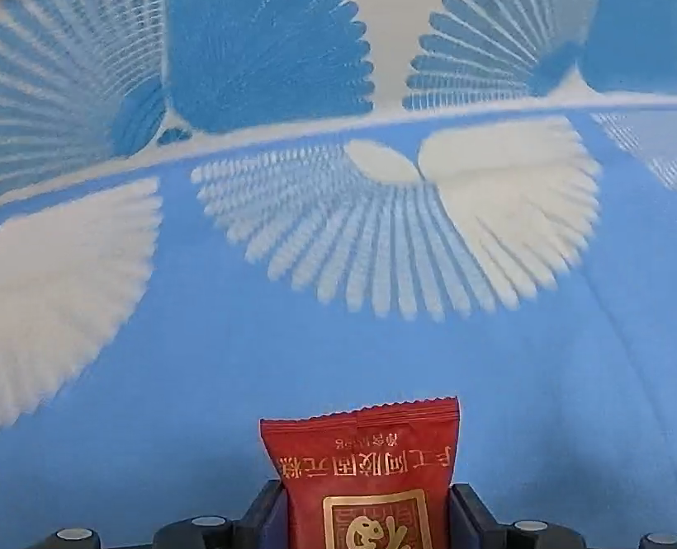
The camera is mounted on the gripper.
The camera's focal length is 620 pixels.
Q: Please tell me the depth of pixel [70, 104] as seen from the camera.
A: It's 34.4 centimeters away.
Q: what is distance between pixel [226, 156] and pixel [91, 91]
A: approx 10.0 centimeters
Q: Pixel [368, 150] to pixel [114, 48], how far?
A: It's about 17.8 centimeters.
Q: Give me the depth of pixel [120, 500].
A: It's 27.2 centimeters away.
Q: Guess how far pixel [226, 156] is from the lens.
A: Approximately 39.6 centimeters.
